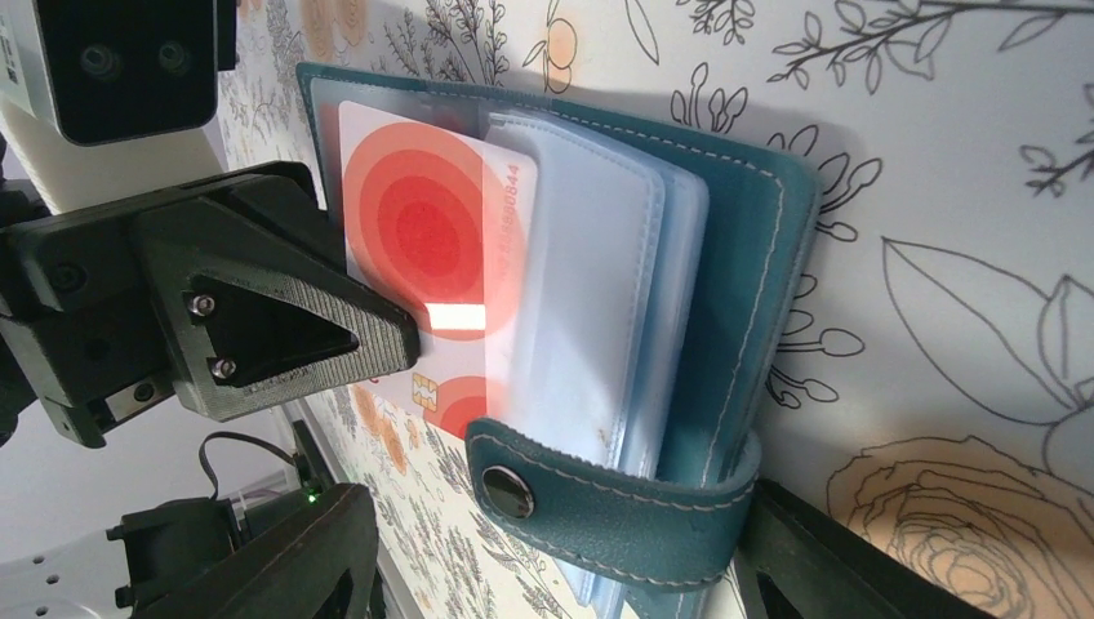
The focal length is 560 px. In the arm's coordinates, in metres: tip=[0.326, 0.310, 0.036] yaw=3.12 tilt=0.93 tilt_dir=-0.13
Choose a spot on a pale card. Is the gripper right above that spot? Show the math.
Pale card: at (432, 245)
Where the gripper would land: (609, 486)
Gap right in the picture ~ -0.060 m
Gap up in the picture ~ 0.035 m
Picture right, in the arm's axes = (cos(yaw), sin(yaw)) = (cos(3.12), sin(3.12)) = (-1.000, 0.022)
Picture up, in the arm's axes = (-sin(yaw), cos(yaw)) = (-0.022, -1.000)
Move = gap right * picture right + gap up * picture up = -0.060 * (-1.000, 0.022) + 0.035 * (-0.022, -1.000) = (0.059, -0.036) m
Goal = tip + move = (0.326, 0.310) + (0.059, -0.036) = (0.385, 0.274) m
Length of the move = sqrt(0.059**2 + (-0.036)**2) = 0.069 m
Lined up (within 0.02 m)? 0.069 >= 0.02, so no
